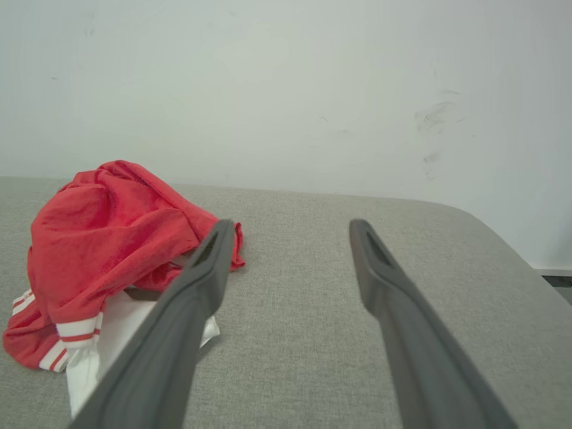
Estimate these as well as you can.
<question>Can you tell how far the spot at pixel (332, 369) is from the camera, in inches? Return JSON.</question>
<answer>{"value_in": 8.6}</answer>
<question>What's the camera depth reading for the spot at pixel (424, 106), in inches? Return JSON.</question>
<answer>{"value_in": 24.2}</answer>
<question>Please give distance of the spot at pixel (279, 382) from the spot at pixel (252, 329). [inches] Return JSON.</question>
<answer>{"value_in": 1.9}</answer>
